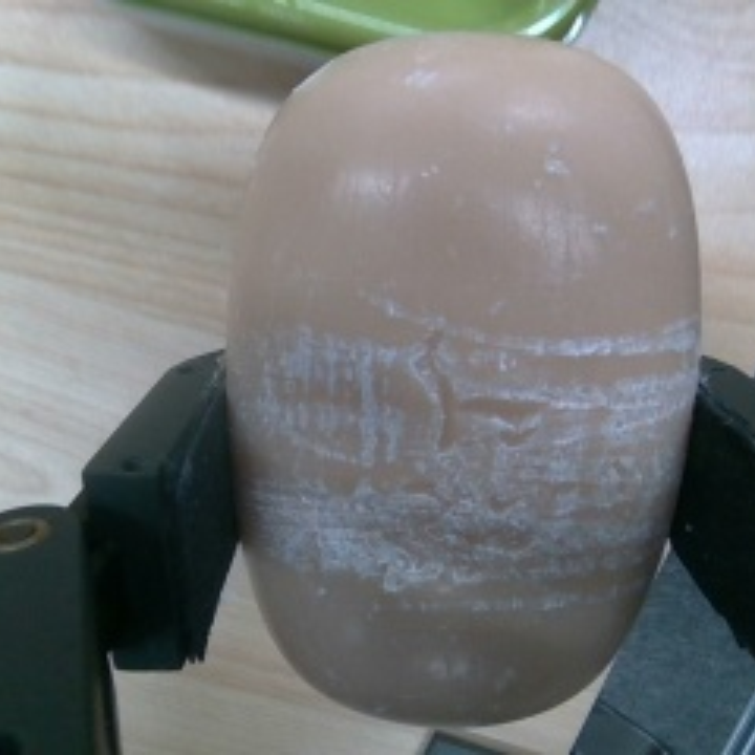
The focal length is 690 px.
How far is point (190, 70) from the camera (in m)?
0.133
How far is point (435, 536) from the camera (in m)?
0.077
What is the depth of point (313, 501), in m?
0.079
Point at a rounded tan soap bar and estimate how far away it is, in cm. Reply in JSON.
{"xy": [467, 294], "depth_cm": 7.1}
